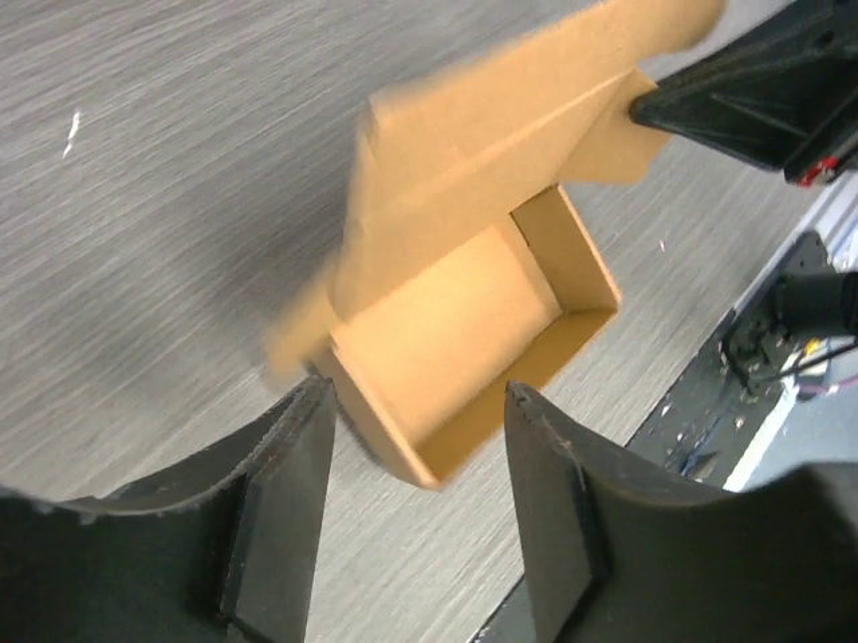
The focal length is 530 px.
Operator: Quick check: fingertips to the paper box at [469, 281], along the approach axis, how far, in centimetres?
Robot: About 16.6 cm
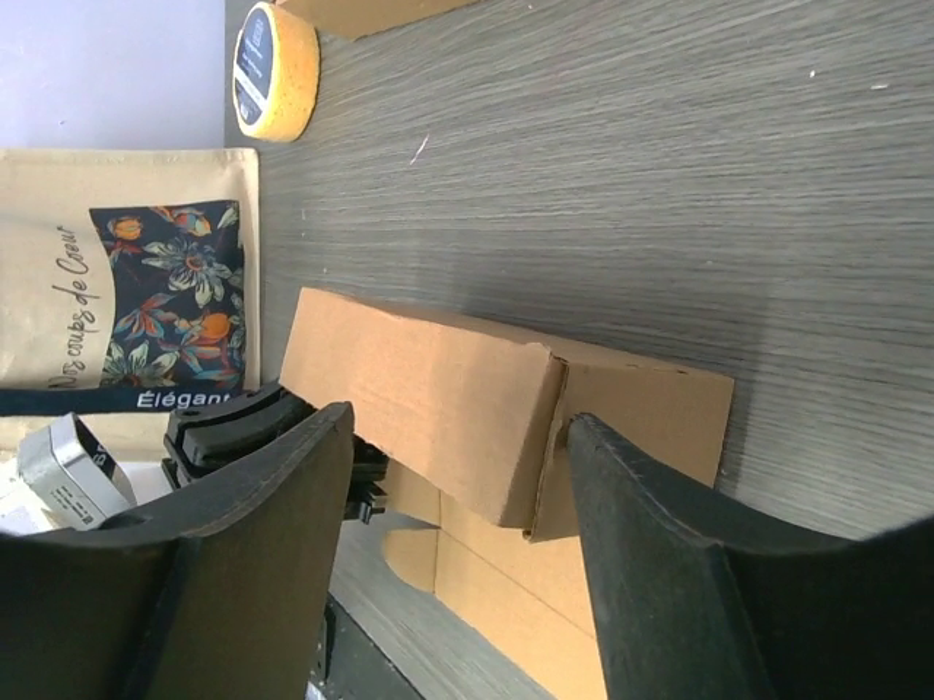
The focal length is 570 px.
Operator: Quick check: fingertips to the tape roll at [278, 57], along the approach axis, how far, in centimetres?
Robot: About 38.4 cm
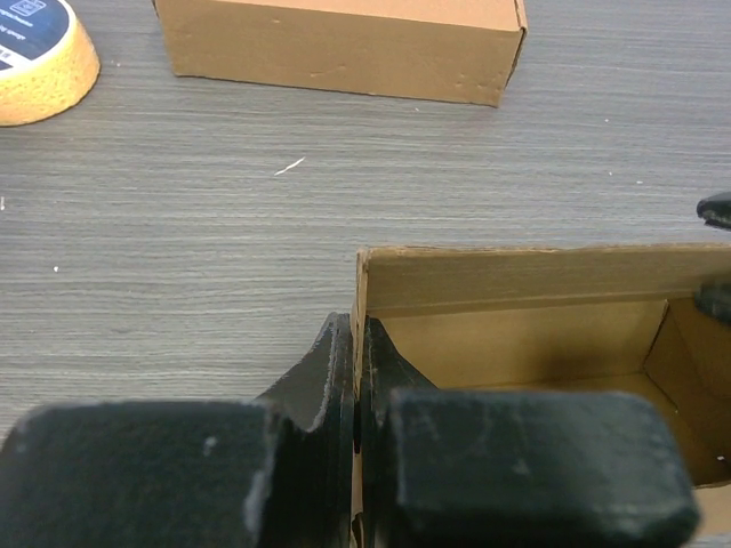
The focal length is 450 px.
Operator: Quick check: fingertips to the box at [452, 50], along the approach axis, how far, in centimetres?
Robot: About 24.8 cm
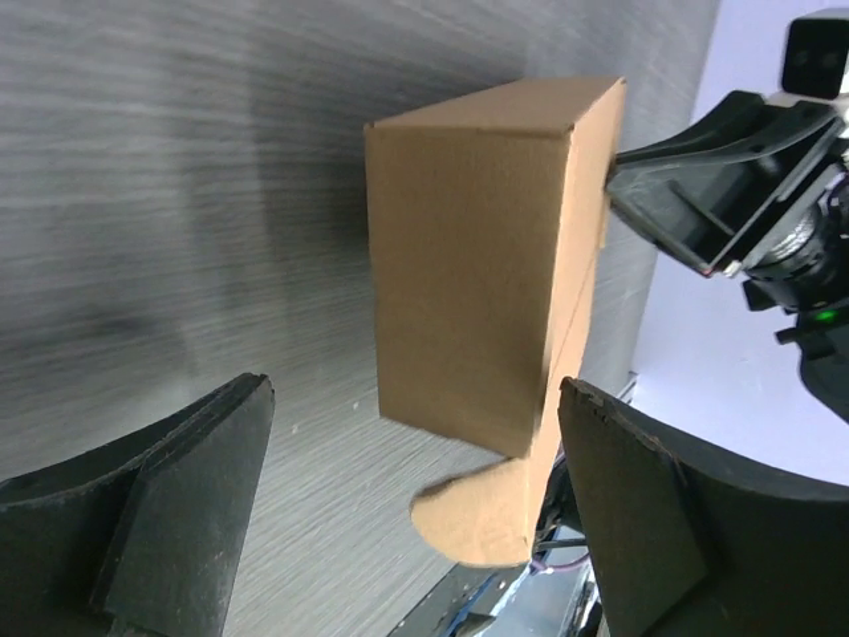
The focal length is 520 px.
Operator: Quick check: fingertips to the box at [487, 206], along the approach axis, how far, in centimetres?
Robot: About 2.0 cm
